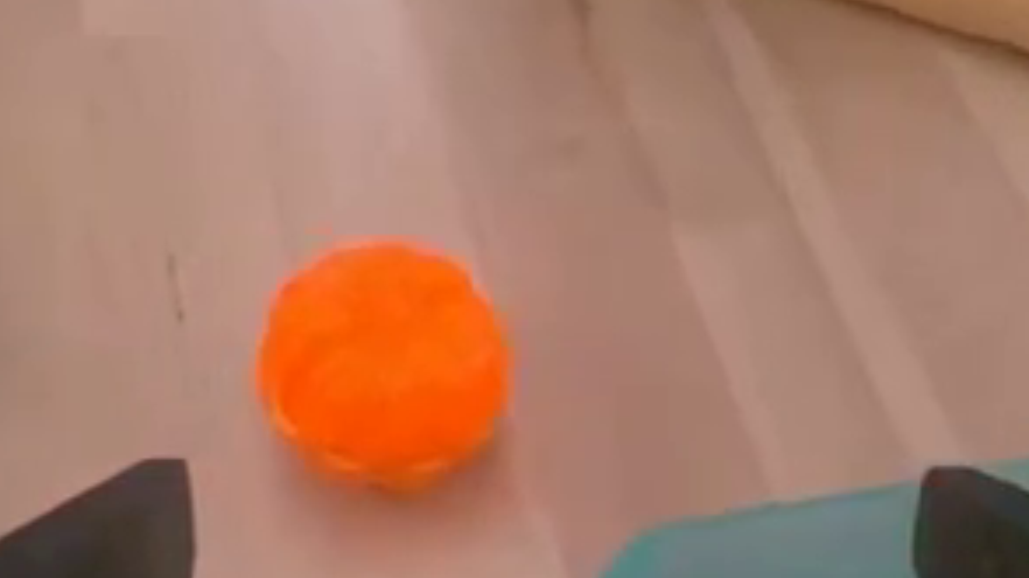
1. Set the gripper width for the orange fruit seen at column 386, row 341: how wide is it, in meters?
0.050 meters
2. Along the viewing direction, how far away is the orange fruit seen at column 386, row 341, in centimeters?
Roughly 22.6 centimeters.
